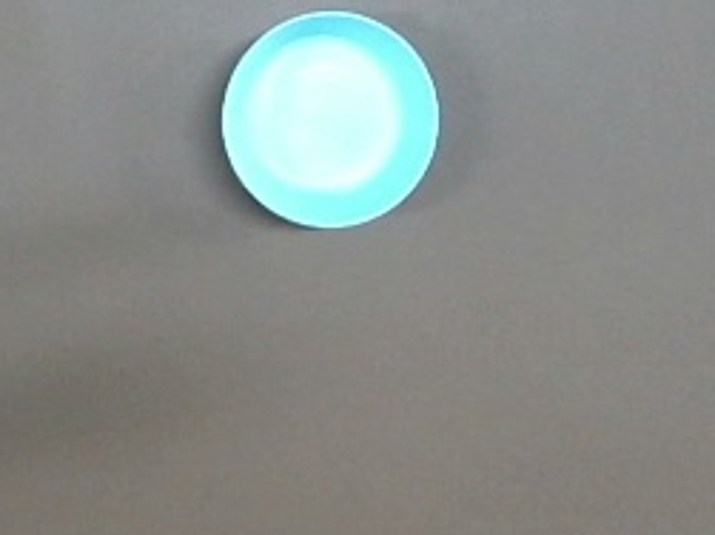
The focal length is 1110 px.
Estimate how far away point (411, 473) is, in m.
0.681
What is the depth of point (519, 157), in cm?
66.3
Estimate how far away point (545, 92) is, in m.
0.659
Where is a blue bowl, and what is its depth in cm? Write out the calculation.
Pixel: (329, 101)
Edges: (223, 119), (437, 119)
Size in the image = 437 - 223 = 214 px
Actual size ~ 12.1 cm
Depth = focal length * actual size / size in the image = 1110 * 12.1 / 214 = 62.8 cm
